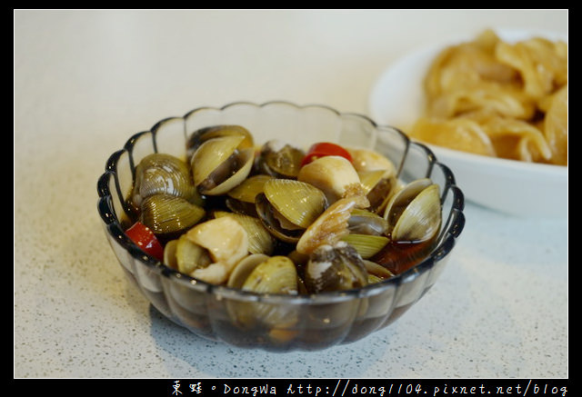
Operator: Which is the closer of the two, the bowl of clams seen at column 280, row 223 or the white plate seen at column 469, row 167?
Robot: The bowl of clams
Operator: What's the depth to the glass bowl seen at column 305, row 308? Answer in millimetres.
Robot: 278 mm
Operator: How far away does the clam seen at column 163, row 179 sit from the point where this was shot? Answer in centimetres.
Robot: 32.3 cm
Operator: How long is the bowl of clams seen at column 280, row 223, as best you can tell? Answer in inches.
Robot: 5.4 in
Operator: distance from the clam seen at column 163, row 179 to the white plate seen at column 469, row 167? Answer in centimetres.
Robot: 14.9 cm
